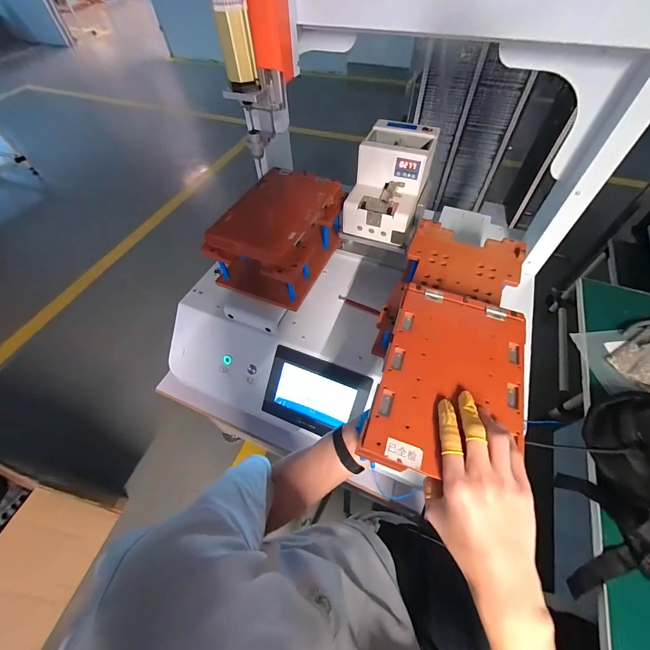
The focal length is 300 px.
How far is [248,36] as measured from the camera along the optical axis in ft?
1.414

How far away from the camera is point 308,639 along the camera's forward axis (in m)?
0.210

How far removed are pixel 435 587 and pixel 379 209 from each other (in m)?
0.635

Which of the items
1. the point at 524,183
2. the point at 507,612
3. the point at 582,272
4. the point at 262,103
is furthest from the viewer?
the point at 524,183

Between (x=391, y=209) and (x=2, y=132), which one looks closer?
(x=391, y=209)

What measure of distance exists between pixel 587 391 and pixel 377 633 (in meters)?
0.495

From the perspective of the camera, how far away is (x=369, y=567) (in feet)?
1.573

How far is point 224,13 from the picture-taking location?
1.318 ft

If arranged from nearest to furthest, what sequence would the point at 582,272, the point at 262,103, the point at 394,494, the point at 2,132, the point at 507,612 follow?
1. the point at 507,612
2. the point at 262,103
3. the point at 394,494
4. the point at 582,272
5. the point at 2,132

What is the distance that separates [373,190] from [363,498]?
0.972 meters

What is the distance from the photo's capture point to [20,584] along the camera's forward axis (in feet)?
2.180

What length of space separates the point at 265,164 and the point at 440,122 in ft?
2.637

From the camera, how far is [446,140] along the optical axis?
1.198 metres

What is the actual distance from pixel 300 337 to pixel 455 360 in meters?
0.315

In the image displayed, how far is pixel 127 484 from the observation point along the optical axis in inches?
41.43

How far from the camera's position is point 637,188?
1.072 metres

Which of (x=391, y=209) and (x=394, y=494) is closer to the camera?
(x=391, y=209)

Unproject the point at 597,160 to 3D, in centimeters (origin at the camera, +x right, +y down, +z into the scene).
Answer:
(44.6, -26.8, 49.5)

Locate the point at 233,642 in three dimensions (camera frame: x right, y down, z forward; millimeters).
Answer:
(-50, 175, 167)

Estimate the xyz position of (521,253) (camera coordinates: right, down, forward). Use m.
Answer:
(0.347, -0.125, 0.534)

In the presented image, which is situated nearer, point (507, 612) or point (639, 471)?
point (507, 612)

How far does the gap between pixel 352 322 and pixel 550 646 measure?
1.581ft

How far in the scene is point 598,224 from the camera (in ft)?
3.933
